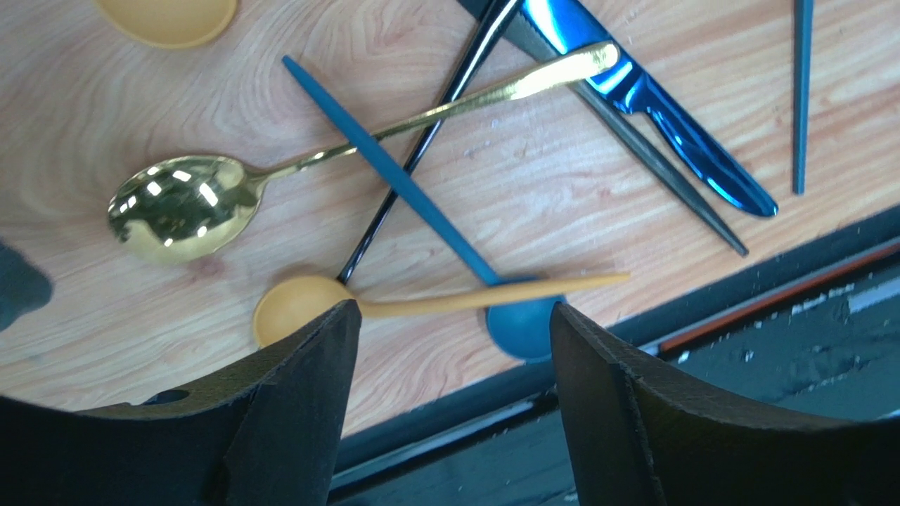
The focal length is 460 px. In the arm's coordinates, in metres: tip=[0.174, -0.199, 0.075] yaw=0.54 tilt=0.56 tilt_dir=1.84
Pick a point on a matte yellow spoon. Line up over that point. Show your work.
Matte yellow spoon: at (306, 306)
Where the gripper would land: (430, 247)
Offset right in the picture ≈ -0.055 m
Offset up in the picture ≈ -0.020 m
Picture right, in the arm's axes = (cos(yaw), sin(yaw)) = (cos(0.54), sin(0.54)) = (0.858, 0.514)
Picture up, in the arm's axes = (-sin(yaw), cos(yaw)) = (-0.514, 0.858)
Move = offset right * picture right + offset up * picture up = -0.055 * (0.858, 0.514) + (-0.020) * (-0.514, 0.858) = (-0.037, -0.045) m
Target = tip + move = (0.174, -0.199) + (-0.037, -0.045) = (0.137, -0.244) m
Length of the move = sqrt((-0.037)^2 + (-0.045)^2) = 0.058 m
Lined up before moving (within 0.02 m)? 0.058 >= 0.02, so no
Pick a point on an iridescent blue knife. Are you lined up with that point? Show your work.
Iridescent blue knife: at (655, 105)
Where the gripper would land: (430, 247)
Offset right in the picture ≈ 0.101 m
Offset up in the picture ≈ 0.065 m
Picture right, in the arm's axes = (cos(yaw), sin(yaw)) = (cos(0.54), sin(0.54)) = (0.858, 0.514)
Picture up, in the arm's axes = (-sin(yaw), cos(yaw)) = (-0.514, 0.858)
Move = offset right * picture right + offset up * picture up = 0.101 * (0.858, 0.514) + 0.065 * (-0.514, 0.858) = (0.053, 0.108) m
Target = tip + move = (0.174, -0.199) + (0.053, 0.108) = (0.227, -0.091) m
Length of the move = sqrt(0.053^2 + 0.108^2) = 0.120 m
Lined up (within 0.02 m)? 0.120 >= 0.02, so no
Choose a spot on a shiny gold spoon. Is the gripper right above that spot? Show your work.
Shiny gold spoon: at (180, 206)
Where the gripper would land: (430, 247)
Offset right in the picture ≈ -0.095 m
Offset up in the picture ≈ 0.029 m
Picture right, in the arm's axes = (cos(yaw), sin(yaw)) = (cos(0.54), sin(0.54)) = (0.858, 0.514)
Picture up, in the arm's axes = (-sin(yaw), cos(yaw)) = (-0.514, 0.858)
Move = offset right * picture right + offset up * picture up = -0.095 * (0.858, 0.514) + 0.029 * (-0.514, 0.858) = (-0.096, -0.024) m
Target = tip + move = (0.174, -0.199) + (-0.096, -0.024) = (0.078, -0.223) m
Length of the move = sqrt((-0.096)^2 + (-0.024)^2) = 0.099 m
Lined up (within 0.02 m)? 0.099 >= 0.02, so no
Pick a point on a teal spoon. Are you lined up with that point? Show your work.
Teal spoon: at (523, 329)
Where the gripper would land: (430, 247)
Offset right in the picture ≈ 0.045 m
Offset up in the picture ≈ -0.041 m
Picture right, in the arm's axes = (cos(yaw), sin(yaw)) = (cos(0.54), sin(0.54)) = (0.858, 0.514)
Picture up, in the arm's axes = (-sin(yaw), cos(yaw)) = (-0.514, 0.858)
Move = offset right * picture right + offset up * picture up = 0.045 * (0.858, 0.514) + (-0.041) * (-0.514, 0.858) = (0.060, -0.012) m
Target = tip + move = (0.174, -0.199) + (0.060, -0.012) = (0.234, -0.211) m
Length of the move = sqrt(0.060^2 + (-0.012)^2) = 0.061 m
Lined up (within 0.02 m)? 0.061 >= 0.02, so no
